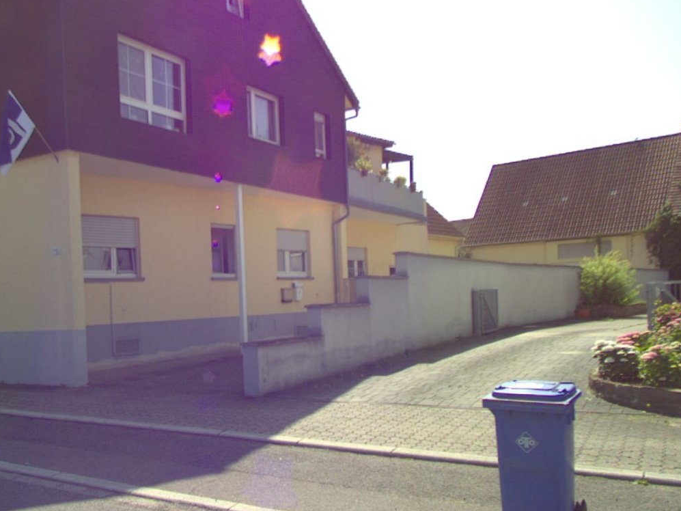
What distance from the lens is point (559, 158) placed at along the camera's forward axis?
48.3m

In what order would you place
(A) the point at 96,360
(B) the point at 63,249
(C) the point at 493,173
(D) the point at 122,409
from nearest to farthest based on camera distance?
1. (D) the point at 122,409
2. (B) the point at 63,249
3. (A) the point at 96,360
4. (C) the point at 493,173

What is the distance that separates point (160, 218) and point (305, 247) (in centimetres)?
553

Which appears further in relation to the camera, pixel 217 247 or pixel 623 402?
pixel 217 247

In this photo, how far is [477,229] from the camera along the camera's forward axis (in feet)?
155

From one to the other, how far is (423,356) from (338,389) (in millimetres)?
4430

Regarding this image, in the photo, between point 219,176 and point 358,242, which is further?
point 358,242

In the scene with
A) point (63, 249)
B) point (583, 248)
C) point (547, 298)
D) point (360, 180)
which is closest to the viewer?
point (63, 249)

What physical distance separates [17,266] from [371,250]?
1649 cm

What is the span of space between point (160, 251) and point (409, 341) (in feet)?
19.1

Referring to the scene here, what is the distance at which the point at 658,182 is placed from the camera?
141 feet

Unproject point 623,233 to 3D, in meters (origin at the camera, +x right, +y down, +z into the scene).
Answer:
(15.25, -1.04, 41.64)

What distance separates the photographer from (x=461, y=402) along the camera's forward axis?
8993mm

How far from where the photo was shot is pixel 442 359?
1402 centimetres

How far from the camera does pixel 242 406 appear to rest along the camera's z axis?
9221 mm

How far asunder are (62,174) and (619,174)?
39.5 m

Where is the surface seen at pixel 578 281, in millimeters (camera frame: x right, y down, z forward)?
(8637, 1031, 27665)

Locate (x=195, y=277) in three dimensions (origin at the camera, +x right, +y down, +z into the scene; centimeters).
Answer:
(-347, 50, 1603)

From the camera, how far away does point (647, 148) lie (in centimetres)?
4528

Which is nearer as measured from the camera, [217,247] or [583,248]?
[217,247]

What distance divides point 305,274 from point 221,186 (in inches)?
184

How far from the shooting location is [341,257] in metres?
20.7

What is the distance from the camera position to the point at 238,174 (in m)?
16.1
